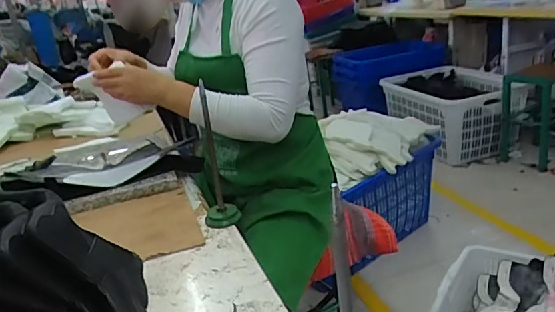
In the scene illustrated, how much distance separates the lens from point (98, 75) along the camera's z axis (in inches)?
35.72

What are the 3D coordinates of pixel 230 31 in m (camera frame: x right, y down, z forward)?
(-0.098, -0.261, 0.964)

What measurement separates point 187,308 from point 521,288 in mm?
1061

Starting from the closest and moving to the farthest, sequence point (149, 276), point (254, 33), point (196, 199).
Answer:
point (149, 276)
point (196, 199)
point (254, 33)

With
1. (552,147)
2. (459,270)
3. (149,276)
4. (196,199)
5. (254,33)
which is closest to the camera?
(149,276)

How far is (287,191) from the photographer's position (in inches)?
39.39

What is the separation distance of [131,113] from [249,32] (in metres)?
0.292

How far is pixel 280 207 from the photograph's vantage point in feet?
3.231

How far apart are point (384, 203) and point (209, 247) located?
3.694ft

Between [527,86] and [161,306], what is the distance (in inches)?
99.32

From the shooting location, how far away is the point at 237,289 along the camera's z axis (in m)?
0.599

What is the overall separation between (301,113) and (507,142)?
1.891 metres

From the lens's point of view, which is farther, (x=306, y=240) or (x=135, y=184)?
(x=306, y=240)

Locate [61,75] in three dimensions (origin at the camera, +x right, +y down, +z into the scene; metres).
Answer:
(-0.997, -0.374, 2.138)

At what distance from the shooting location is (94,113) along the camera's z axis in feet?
4.785

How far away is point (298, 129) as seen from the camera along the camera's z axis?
1.077m

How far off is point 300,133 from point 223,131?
21.3cm

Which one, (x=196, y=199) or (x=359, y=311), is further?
(x=359, y=311)

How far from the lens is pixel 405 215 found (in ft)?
6.018

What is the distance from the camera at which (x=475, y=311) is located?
131.5 centimetres

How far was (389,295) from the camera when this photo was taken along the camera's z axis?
5.533 ft

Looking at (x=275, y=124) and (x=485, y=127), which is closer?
(x=275, y=124)

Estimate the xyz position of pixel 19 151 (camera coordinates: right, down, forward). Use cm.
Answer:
(-74.6, -1.4, 133.8)
